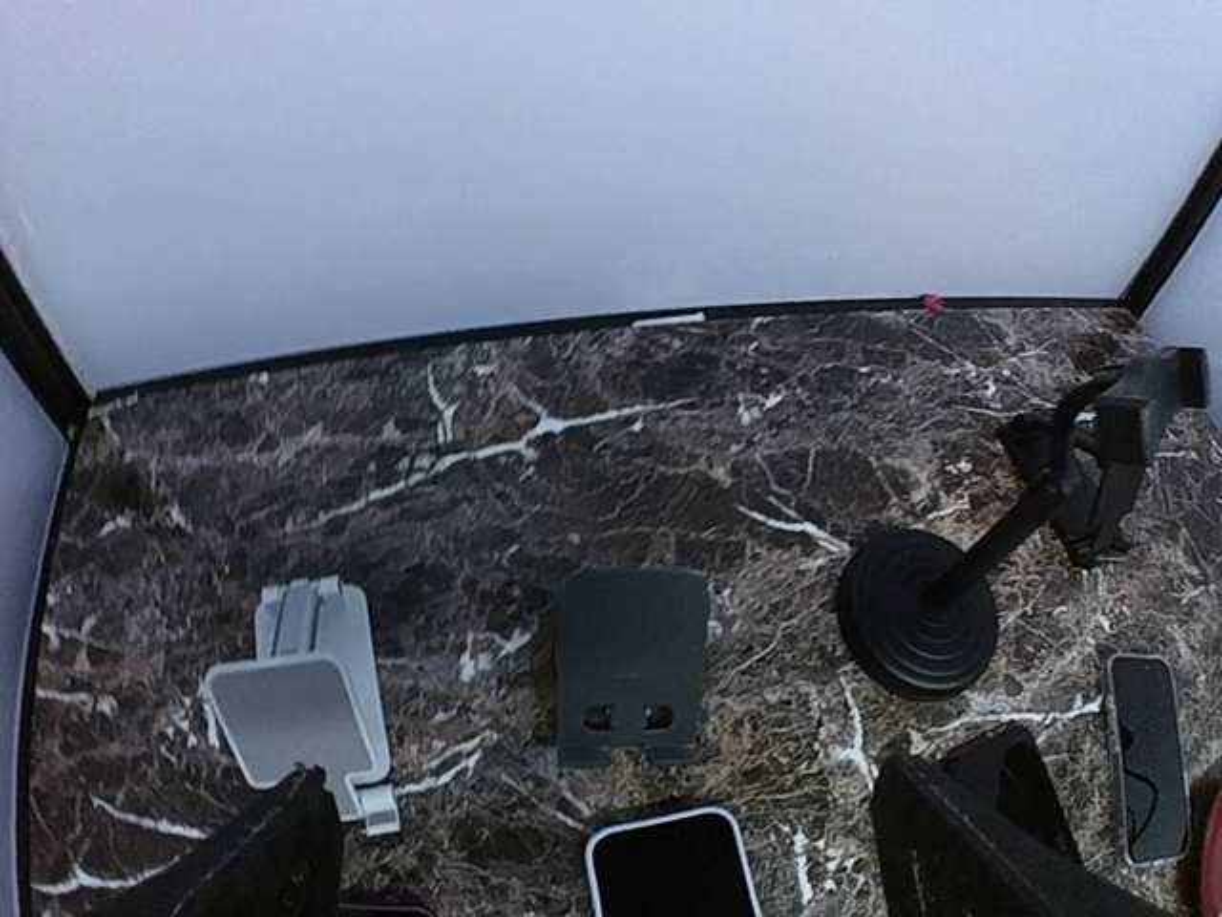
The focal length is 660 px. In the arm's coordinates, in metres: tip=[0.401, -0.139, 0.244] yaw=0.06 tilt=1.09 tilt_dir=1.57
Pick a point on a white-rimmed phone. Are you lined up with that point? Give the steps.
White-rimmed phone: at (669, 866)
Going straight down, the gripper lands at: (557, 869)
Gap right in the picture ≈ 0.051 m
Gap up in the picture ≈ 0.000 m
Picture right, in the arm's axes = (cos(yaw), sin(yaw)) = (cos(0.06), sin(0.06)) = (0.998, 0.060)
Picture up, in the arm's axes = (-sin(yaw), cos(yaw)) = (-0.060, 0.998)
Move = gap right * picture right + gap up * picture up = 0.051 * (0.998, 0.060) + 0.000 * (-0.060, 0.998) = (0.051, 0.003) m
New position = tip + move = (0.401, -0.139) + (0.051, 0.003) = (0.452, -0.136) m
Length of the move = sqrt(0.051^2 + 0.003^2) = 0.051 m
Lined up (within 0.02 m)? 0.051 >= 0.02, so no
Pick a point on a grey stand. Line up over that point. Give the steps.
Grey stand: at (296, 698)
Going straight down, the gripper lands at: (557, 869)
Gap right in the picture ≈ -0.114 m
Gap up in the picture ≈ 0.059 m
Picture right, in the arm's axes = (cos(yaw), sin(yaw)) = (cos(0.06), sin(0.06)) = (0.998, 0.060)
Picture up, in the arm's axes = (-sin(yaw), cos(yaw)) = (-0.060, 0.998)
Move = gap right * picture right + gap up * picture up = -0.114 * (0.998, 0.060) + 0.059 * (-0.060, 0.998) = (-0.117, 0.052) m
New position = tip + move = (0.401, -0.139) + (-0.117, 0.052) = (0.284, -0.087) m
Length of the move = sqrt((-0.117)^2 + 0.052^2) = 0.128 m
Lined up to begin with (within 0.02 m)? 0.128 >= 0.02, so no
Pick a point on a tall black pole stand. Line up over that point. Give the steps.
Tall black pole stand: at (917, 612)
Going straight down, the gripper lands at: (557, 869)
Gap right in the picture ≈ 0.206 m
Gap up in the picture ≈ 0.128 m
Picture right, in the arm's axes = (cos(yaw), sin(yaw)) = (cos(0.06), sin(0.06)) = (0.998, 0.060)
Picture up, in the arm's axes = (-sin(yaw), cos(yaw)) = (-0.060, 0.998)
Move = gap right * picture right + gap up * picture up = 0.206 * (0.998, 0.060) + 0.128 * (-0.060, 0.998) = (0.198, 0.140) m
New position = tip + move = (0.401, -0.139) + (0.198, 0.140) = (0.599, 0.001) m
Length of the move = sqrt(0.198^2 + 0.140^2) = 0.242 m
Lined up to begin with (within 0.02 m)? 0.242 >= 0.02, so no
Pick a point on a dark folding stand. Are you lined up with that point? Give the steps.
Dark folding stand: at (631, 660)
Going straight down, the gripper lands at: (557, 869)
Gap right in the picture ≈ 0.031 m
Gap up in the picture ≈ 0.093 m
Picture right, in the arm's axes = (cos(yaw), sin(yaw)) = (cos(0.06), sin(0.06)) = (0.998, 0.060)
Picture up, in the arm's axes = (-sin(yaw), cos(yaw)) = (-0.060, 0.998)
Move = gap right * picture right + gap up * picture up = 0.031 * (0.998, 0.060) + 0.093 * (-0.060, 0.998) = (0.025, 0.095) m
New position = tip + move = (0.401, -0.139) + (0.025, 0.095) = (0.426, -0.044) m
Length of the move = sqrt(0.025^2 + 0.095^2) = 0.098 m
Lined up (within 0.02 m)? 0.098 >= 0.02, so no
